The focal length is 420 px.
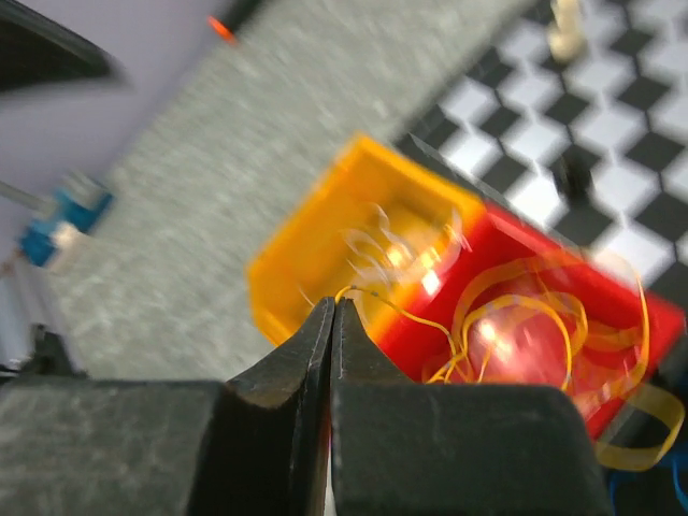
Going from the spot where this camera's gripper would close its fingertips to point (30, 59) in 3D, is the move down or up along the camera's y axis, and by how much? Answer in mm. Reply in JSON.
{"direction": "up", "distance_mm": 95}

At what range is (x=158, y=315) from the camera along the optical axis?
464mm

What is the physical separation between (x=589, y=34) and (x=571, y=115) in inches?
3.11

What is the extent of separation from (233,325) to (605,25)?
0.419 m

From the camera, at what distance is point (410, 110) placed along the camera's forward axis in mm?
420

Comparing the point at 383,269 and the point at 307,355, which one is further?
the point at 383,269

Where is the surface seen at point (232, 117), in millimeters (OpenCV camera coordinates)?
(-151, -175, 534)

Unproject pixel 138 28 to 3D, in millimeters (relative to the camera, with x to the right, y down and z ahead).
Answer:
(-294, -312, 574)

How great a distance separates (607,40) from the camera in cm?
33.5

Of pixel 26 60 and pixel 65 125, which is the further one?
pixel 65 125

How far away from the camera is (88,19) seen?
533mm

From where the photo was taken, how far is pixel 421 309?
26.3 cm

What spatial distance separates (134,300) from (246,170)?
0.655 feet

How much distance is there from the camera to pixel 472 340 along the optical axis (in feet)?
0.984

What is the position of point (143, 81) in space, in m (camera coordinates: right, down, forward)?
(-0.305, -0.255, 0.612)

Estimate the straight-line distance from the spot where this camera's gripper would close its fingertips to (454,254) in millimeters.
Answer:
134

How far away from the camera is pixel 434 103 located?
384mm

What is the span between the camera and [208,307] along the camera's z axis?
438 mm

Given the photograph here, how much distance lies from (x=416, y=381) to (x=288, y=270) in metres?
0.131

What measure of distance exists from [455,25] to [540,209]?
24.2 centimetres

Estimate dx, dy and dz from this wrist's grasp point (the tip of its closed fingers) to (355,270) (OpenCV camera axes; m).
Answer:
(0.008, -0.006, 0.227)

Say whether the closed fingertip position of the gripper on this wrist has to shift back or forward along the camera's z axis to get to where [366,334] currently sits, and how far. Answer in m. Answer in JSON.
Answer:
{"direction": "back", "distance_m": 0.043}

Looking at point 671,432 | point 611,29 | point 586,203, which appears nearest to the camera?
point 671,432

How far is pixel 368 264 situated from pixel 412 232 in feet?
0.156

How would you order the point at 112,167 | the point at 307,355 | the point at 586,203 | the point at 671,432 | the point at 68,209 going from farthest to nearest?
the point at 112,167
the point at 68,209
the point at 586,203
the point at 671,432
the point at 307,355

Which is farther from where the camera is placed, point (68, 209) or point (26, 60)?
point (68, 209)

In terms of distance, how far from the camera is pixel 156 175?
558 millimetres
